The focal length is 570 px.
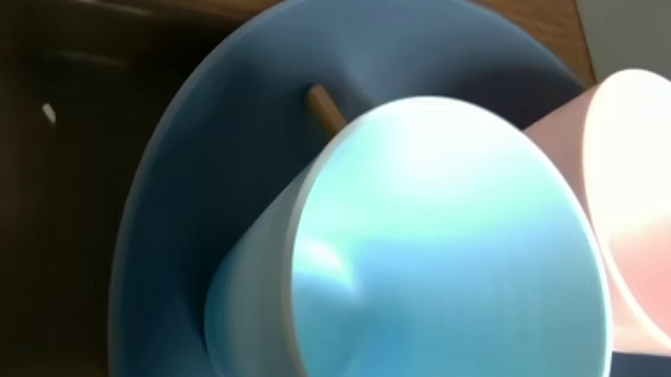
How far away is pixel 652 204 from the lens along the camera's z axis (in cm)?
17.1

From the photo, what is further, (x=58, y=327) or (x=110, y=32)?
(x=110, y=32)

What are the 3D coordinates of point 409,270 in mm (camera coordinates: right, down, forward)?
(19, 22, 150)

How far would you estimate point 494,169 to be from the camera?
121 millimetres

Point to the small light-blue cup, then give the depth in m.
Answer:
(449, 282), 0.140 m

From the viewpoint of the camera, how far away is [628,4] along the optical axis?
0.295 metres

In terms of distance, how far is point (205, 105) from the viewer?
0.141 metres

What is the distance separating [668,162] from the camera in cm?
16.9

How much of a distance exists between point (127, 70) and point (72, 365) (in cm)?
9.0

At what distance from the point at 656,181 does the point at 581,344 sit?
0.259 ft

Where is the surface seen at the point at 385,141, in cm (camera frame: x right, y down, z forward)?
(1.0, -1.0, 12.0)

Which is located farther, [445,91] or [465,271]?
[445,91]

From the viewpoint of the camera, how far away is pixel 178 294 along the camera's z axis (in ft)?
0.497

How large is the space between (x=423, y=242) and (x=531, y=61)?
0.309 ft

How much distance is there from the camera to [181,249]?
0.500ft

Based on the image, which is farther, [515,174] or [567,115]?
[567,115]

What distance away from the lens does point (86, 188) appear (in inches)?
6.30

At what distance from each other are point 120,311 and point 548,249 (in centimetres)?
8.9
